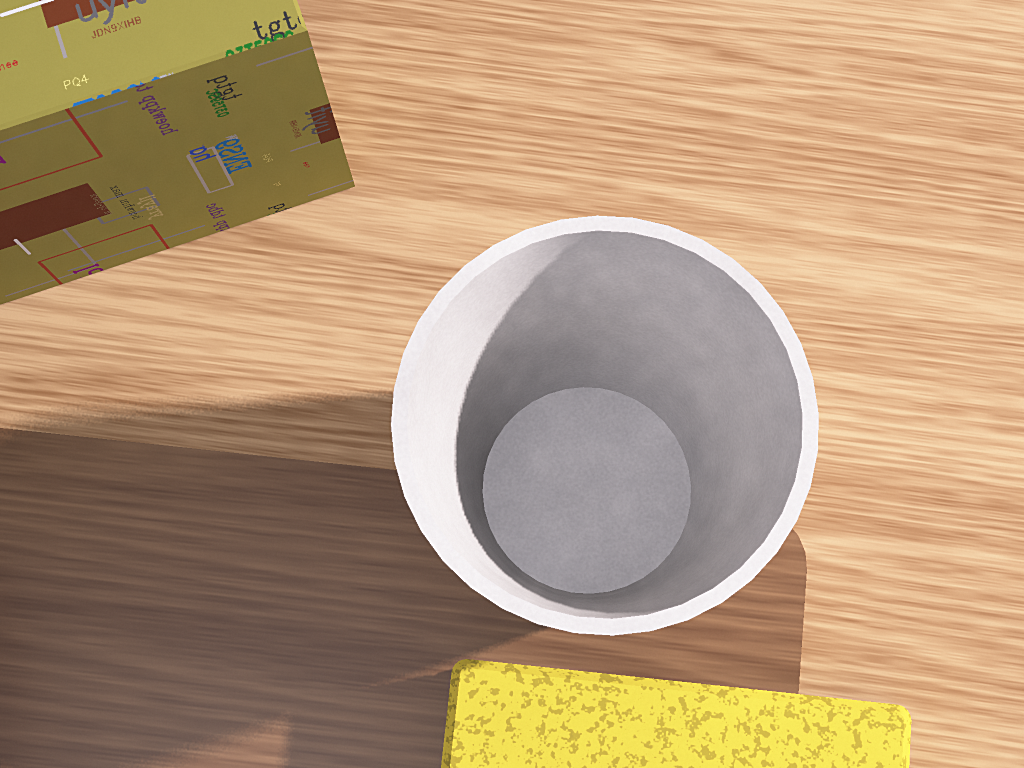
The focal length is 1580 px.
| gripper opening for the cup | 80 millimeters |
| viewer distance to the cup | 385 millimeters |
